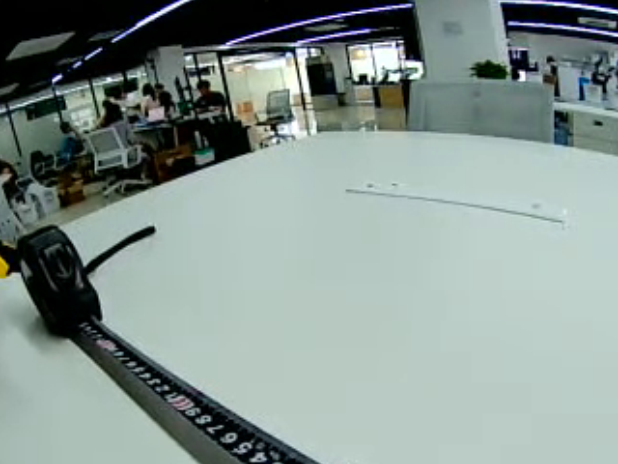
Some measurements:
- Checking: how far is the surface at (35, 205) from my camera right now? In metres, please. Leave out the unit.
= 4.063
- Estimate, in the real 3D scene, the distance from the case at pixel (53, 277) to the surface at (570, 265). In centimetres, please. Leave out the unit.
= 43.6
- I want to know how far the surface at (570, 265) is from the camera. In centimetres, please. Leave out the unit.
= 31.0
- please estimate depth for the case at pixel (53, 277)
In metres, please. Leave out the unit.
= 0.273
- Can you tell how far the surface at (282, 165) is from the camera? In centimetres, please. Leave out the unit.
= 82.2
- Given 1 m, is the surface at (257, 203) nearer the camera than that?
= yes
